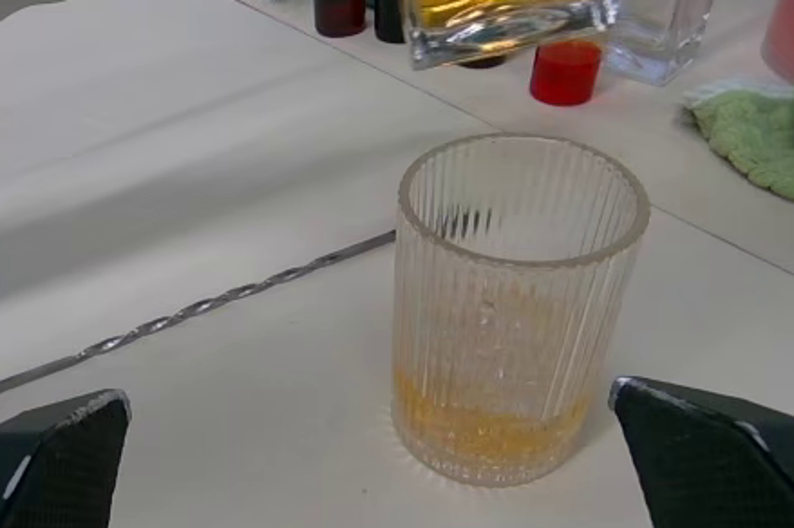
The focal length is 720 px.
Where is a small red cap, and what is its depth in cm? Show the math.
Location: (565, 73)
Edge pixels: (532, 66), (598, 77)
Size in the image = √((598 - 532)² + (77 - 66)²) = 67 px
Actual size ≈ 3.9 cm
Distance from the camera = focal length × actual size / size in the image = 720 × 3.9 / 67 = 41.9 cm
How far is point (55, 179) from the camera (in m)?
0.393
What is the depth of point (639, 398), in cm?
9.8
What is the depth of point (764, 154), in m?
0.353
